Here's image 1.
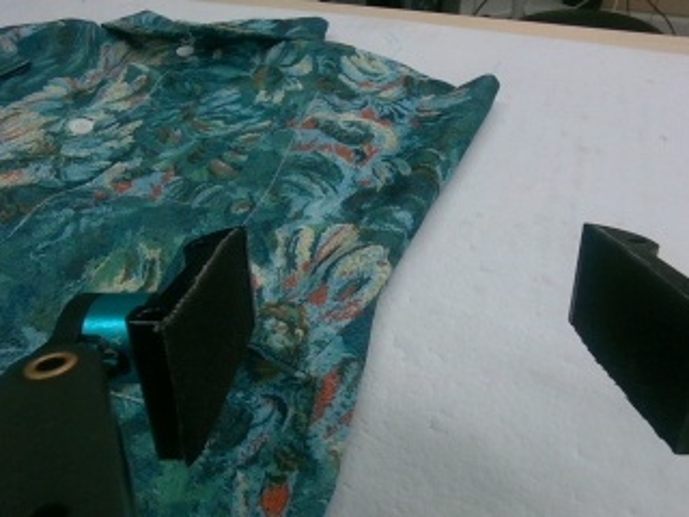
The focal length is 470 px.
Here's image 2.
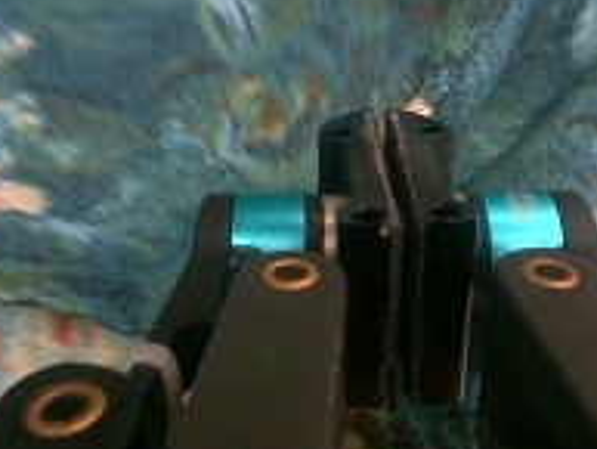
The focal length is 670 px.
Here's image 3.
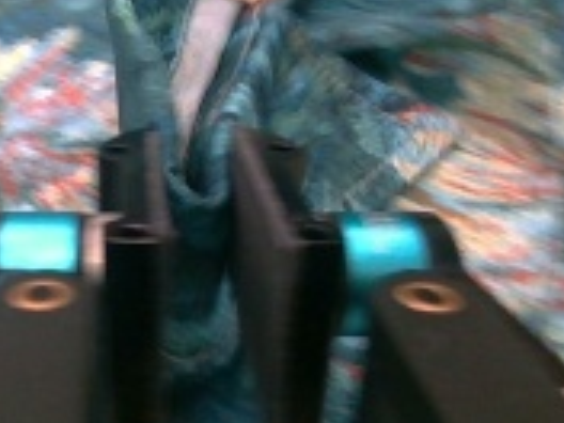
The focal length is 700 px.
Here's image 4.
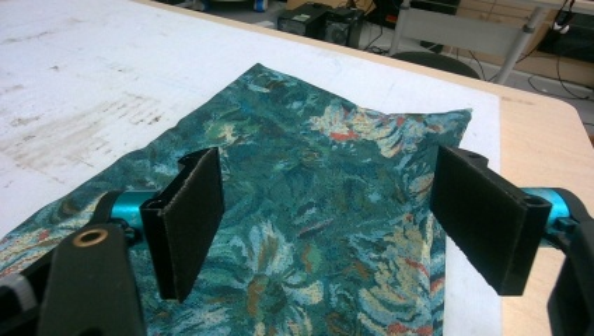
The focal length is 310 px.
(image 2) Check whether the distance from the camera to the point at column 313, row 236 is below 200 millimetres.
Yes.
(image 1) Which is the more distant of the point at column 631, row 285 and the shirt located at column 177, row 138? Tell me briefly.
The shirt located at column 177, row 138 sits farther back.
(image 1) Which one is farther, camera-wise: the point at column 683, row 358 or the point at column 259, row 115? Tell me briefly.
The point at column 259, row 115 is more distant.
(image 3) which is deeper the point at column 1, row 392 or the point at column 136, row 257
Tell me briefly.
The more distant is the point at column 136, row 257.
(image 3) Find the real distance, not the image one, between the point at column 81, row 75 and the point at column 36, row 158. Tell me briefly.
32 millimetres or so.
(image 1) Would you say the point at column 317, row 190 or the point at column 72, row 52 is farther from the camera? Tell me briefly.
Farther: the point at column 72, row 52
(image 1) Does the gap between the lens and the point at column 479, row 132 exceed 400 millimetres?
No.
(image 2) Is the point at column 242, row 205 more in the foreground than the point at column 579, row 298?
No.
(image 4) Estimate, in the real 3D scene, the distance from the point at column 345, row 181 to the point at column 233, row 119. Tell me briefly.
I get 118 millimetres.
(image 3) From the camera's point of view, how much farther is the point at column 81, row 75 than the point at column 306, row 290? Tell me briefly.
Roughly 114 millimetres farther from the camera.
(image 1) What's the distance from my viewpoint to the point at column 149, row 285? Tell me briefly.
I'd estimate 188 millimetres.
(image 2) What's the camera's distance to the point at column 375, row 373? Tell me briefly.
Close to 87 millimetres.
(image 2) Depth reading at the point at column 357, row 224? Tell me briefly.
The depth is 81 millimetres.
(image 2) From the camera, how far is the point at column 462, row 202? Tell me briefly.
About 85 millimetres from the camera.
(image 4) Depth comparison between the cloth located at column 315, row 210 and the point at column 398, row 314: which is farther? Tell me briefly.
That would be the cloth located at column 315, row 210.
